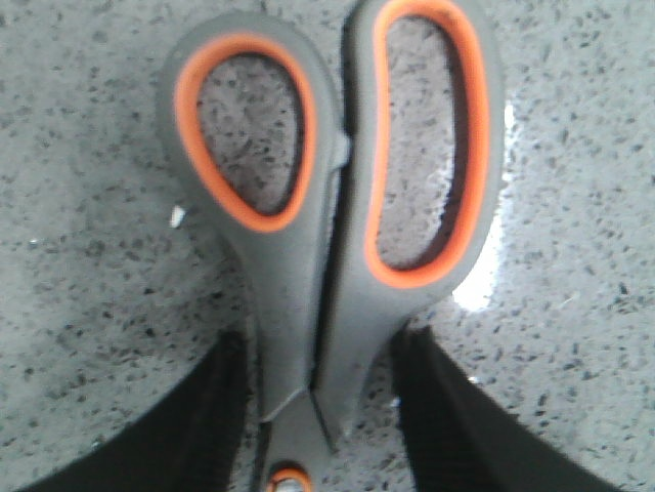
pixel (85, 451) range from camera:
13cm
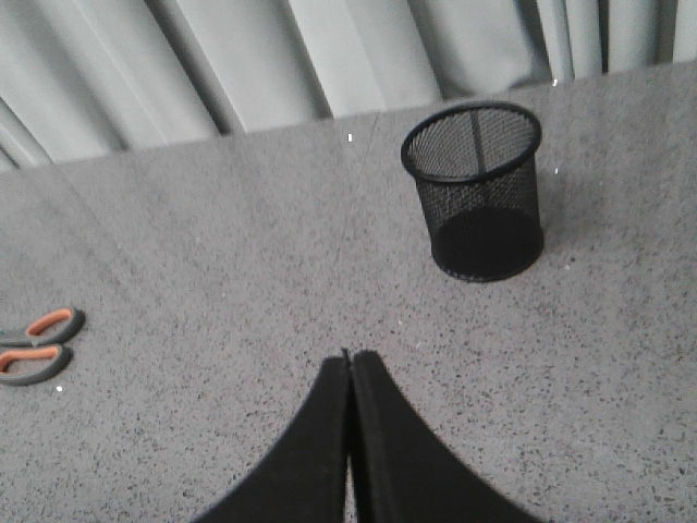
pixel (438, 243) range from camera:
38cm
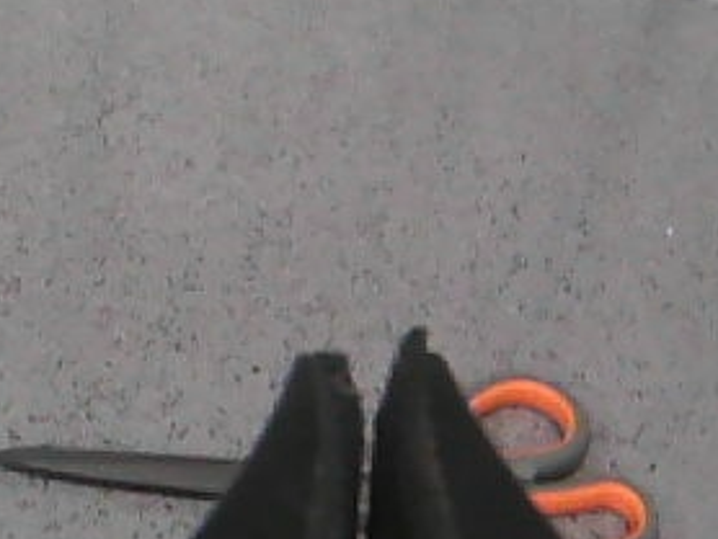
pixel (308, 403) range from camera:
10cm
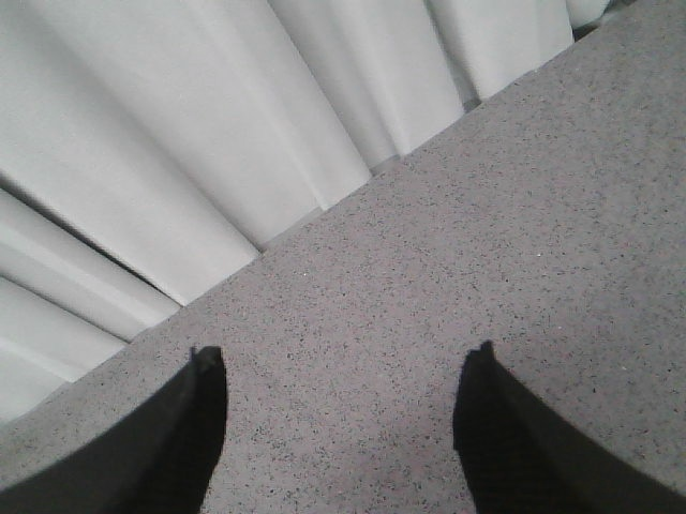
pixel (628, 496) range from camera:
7cm
